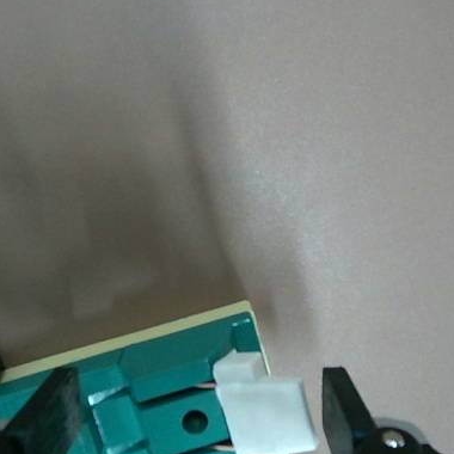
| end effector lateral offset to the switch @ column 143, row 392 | left 2 centimetres |
